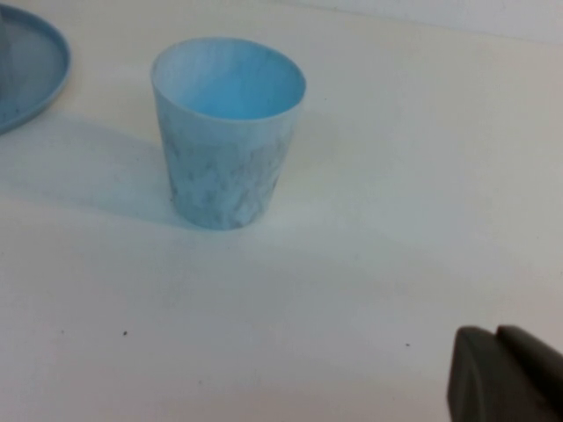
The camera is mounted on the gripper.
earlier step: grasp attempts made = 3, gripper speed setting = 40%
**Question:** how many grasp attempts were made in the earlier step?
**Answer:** 3 attempts

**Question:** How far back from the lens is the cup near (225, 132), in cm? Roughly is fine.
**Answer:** 26 cm

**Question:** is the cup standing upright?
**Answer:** yes, it's upright

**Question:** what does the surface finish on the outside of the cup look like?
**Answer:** it has a mottled, cloudy look with lighter and darker blue patches.

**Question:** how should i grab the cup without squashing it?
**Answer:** close gently around its sides and use only enough force to keep it from slipping.

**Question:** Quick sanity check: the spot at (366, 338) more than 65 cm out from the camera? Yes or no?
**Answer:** No

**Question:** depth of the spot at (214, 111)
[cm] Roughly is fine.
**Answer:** 31 cm

